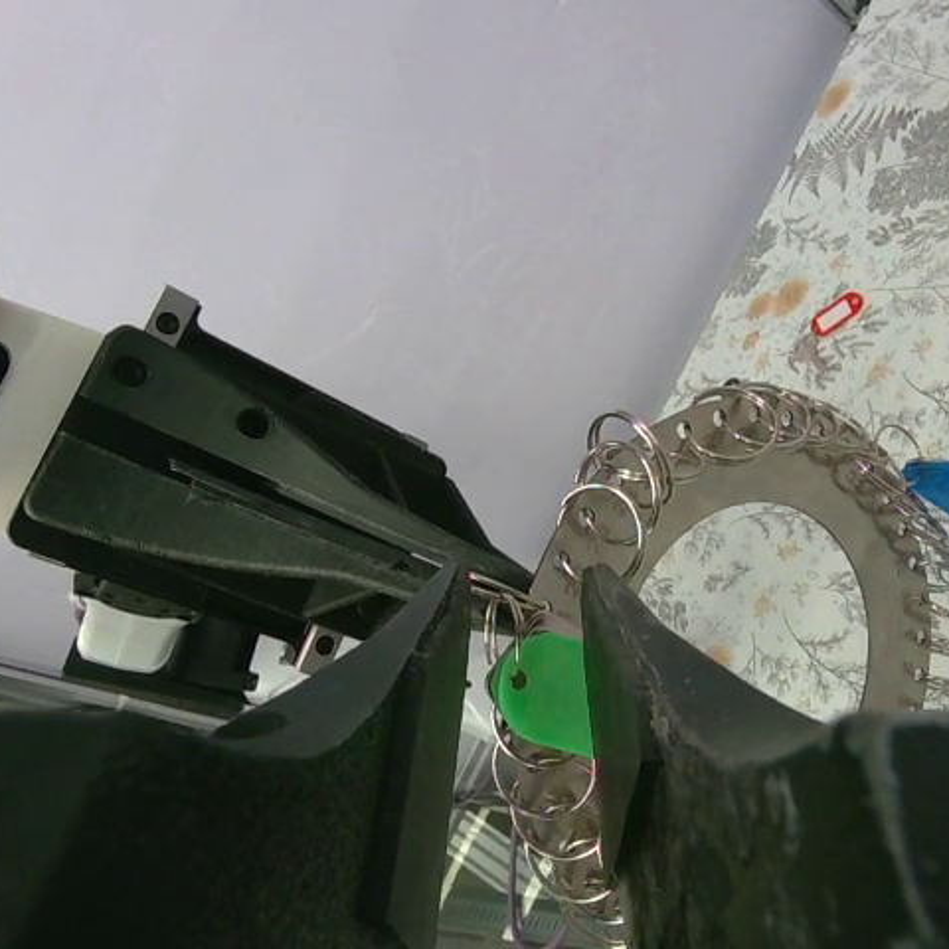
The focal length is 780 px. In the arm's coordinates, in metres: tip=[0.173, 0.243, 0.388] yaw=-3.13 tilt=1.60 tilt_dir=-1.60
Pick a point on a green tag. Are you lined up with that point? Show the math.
Green tag: at (538, 692)
Going straight down, the gripper lands: right of the image
Gap right in the image ≈ -0.017 m
Gap up in the image ≈ -0.012 m
Image right, in the arm's axes = (cos(yaw), sin(yaw)) = (cos(-3.13), sin(-3.13)) = (-1.000, -0.012)
Image up, in the arm's axes = (-sin(yaw), cos(yaw)) = (0.012, -1.000)
Move = gap right * image right + gap up * image up = -0.017 * (-1.000, -0.012) + (-0.012) * (0.012, -1.000) = (0.017, 0.012) m
New position = tip + move = (0.173, 0.243) + (0.017, 0.012) = (0.190, 0.255) m
Distance to move = sqrt(0.017^2 + 0.012^2) = 0.021 m
Lined up (within 0.02 m)? 0.021 >= 0.02, so no
